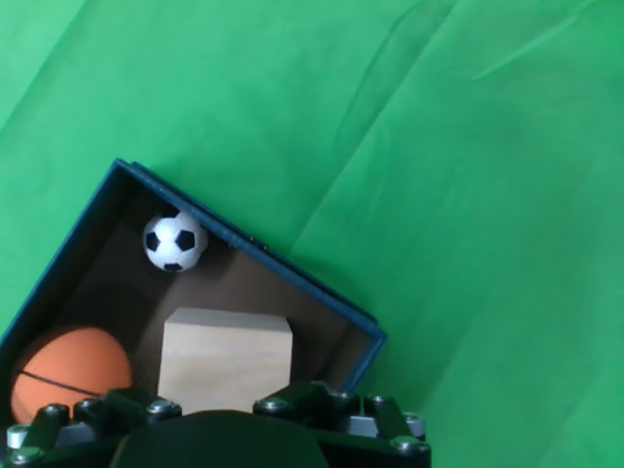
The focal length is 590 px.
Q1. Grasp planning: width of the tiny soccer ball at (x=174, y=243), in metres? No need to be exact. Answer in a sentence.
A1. To grasp the tiny soccer ball at (x=174, y=243), the gripper must open about 0.03 m.

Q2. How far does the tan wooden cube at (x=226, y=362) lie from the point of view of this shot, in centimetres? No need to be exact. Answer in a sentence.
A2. In camera coordinates, the tan wooden cube at (x=226, y=362) has a depth of 27 cm.

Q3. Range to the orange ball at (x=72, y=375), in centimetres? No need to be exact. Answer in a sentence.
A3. From where the picture was taken, the orange ball at (x=72, y=375) is about 28 cm away.

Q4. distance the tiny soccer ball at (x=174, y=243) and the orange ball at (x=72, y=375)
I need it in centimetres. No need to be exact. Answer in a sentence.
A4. Going straight from the tiny soccer ball at (x=174, y=243) to the orange ball at (x=72, y=375) covers 8 cm.

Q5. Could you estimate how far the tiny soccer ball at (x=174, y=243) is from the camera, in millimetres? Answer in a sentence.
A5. In camera coordinates, the tiny soccer ball at (x=174, y=243) has a depth of 300 mm.

